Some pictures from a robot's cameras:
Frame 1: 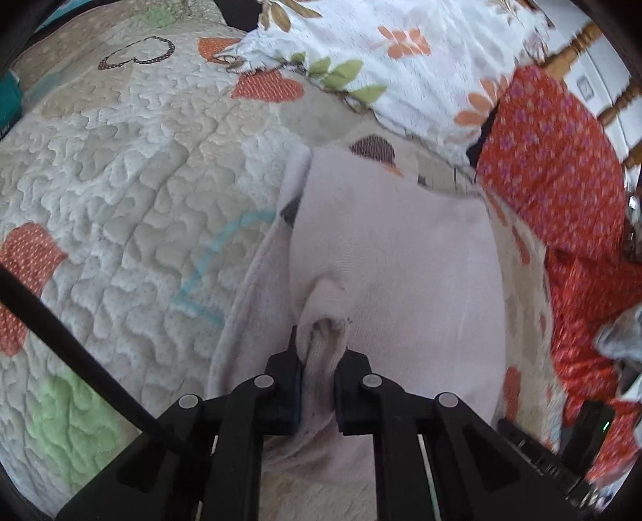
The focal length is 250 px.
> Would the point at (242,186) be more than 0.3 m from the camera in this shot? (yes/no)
no
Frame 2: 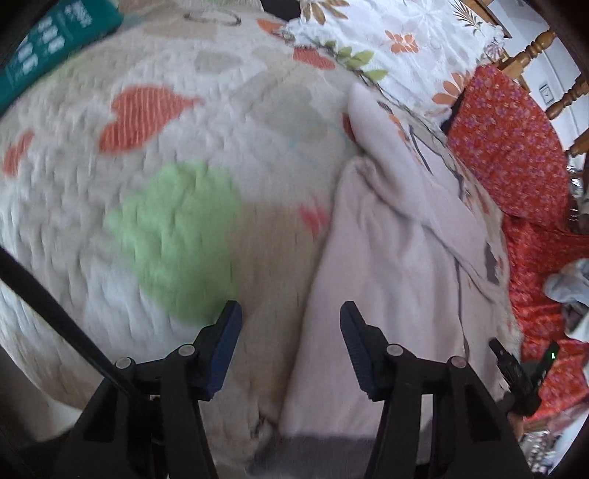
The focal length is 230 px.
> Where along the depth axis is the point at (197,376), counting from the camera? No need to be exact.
That's 0.06 m.
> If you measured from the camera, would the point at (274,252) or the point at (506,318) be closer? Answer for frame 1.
Closer: the point at (274,252)
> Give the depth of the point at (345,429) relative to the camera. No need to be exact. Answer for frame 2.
Maybe 0.11 m.
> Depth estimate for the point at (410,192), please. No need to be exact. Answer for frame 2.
0.19 m or so.
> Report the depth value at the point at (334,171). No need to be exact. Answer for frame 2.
About 0.20 m from the camera.
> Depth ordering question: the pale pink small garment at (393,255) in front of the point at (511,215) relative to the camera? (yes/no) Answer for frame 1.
yes
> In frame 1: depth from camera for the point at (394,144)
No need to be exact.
Its depth is about 0.29 m.
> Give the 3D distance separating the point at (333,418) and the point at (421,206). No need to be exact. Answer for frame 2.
Around 0.20 m, point to point.
